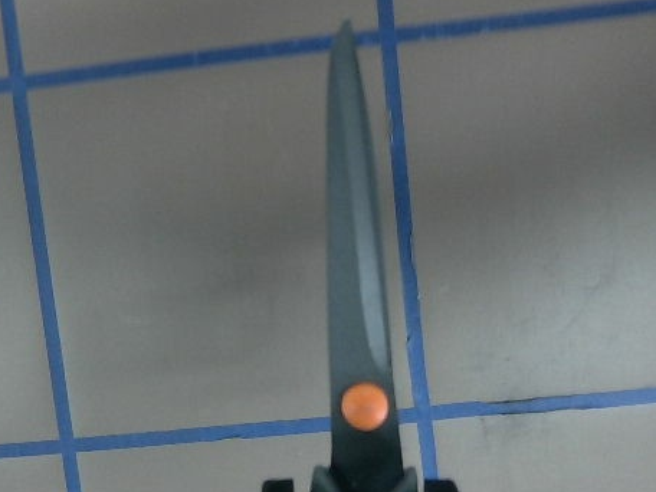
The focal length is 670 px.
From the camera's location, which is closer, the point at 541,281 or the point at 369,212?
the point at 369,212

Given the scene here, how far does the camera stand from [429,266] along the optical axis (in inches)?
16.92

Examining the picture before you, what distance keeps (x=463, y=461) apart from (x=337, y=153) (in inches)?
13.02

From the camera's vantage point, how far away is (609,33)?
1.380 feet

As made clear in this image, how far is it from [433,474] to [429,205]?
17.7 cm

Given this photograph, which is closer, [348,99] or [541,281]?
[348,99]

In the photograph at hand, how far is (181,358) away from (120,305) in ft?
0.177

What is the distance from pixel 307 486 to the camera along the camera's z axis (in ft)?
1.434

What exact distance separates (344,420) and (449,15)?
0.337 m

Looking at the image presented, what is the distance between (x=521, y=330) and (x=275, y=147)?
0.197 metres

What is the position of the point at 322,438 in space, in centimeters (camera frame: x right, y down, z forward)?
(-0.3, 12.8, 43.6)

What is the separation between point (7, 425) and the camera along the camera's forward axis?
44.1cm

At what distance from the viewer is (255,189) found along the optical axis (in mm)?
430

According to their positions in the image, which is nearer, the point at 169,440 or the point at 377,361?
the point at 377,361

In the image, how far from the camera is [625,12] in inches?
16.53

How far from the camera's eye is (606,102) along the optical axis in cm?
42.3

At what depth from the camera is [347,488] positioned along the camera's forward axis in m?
0.146

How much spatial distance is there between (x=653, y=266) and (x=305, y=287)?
8.70 inches

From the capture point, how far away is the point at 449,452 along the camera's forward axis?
0.435 meters

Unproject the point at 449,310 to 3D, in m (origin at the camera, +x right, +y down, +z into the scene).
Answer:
(0.078, 0.041, 0.431)

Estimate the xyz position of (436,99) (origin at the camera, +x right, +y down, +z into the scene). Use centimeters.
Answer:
(6.8, -9.1, 42.5)
